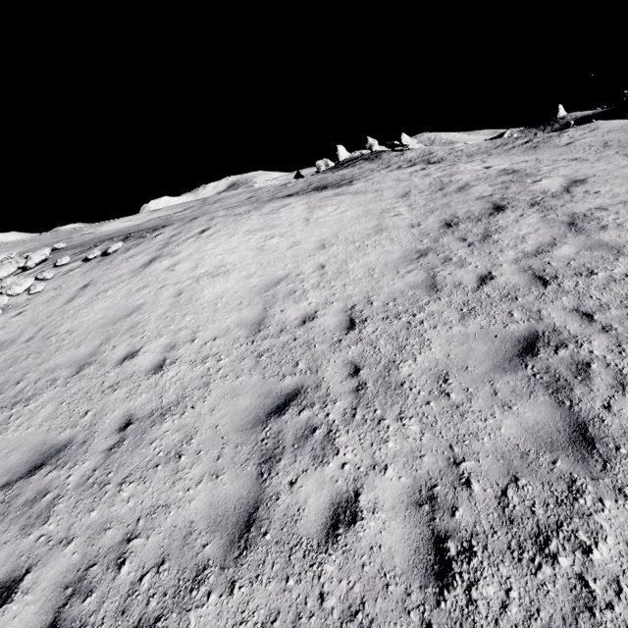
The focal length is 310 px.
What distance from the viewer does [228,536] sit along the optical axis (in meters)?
3.68

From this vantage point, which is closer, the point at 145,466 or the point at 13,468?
the point at 145,466

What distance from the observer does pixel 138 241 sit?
513 inches

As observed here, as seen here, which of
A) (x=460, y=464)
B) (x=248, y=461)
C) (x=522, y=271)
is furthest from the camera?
(x=522, y=271)

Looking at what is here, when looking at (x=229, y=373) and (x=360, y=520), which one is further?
(x=229, y=373)

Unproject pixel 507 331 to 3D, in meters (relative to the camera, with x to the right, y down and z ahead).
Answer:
(3.41, 0.30, 5.53)

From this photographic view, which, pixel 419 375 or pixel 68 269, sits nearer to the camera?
pixel 419 375

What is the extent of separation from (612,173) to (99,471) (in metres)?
18.4

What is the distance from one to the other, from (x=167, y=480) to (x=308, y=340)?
3329 mm

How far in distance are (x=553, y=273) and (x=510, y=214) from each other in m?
4.18

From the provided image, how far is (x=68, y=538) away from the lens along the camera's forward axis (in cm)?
405

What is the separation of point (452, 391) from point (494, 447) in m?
0.99

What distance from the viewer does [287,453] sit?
441cm

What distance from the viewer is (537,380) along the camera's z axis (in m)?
4.55

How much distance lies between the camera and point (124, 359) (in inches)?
278

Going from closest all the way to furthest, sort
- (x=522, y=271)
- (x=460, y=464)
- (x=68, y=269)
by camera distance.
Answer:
1. (x=460, y=464)
2. (x=522, y=271)
3. (x=68, y=269)

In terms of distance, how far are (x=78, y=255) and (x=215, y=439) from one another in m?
12.8

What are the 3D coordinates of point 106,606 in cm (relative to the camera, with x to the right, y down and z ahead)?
(-221, 312, 334)

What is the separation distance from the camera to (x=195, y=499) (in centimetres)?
412

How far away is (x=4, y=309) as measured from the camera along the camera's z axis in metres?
10.8

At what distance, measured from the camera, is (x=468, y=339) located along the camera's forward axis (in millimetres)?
5570

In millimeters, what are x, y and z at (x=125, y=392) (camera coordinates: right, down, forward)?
(-3741, 1545, 6219)

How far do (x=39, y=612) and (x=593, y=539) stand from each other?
5764mm
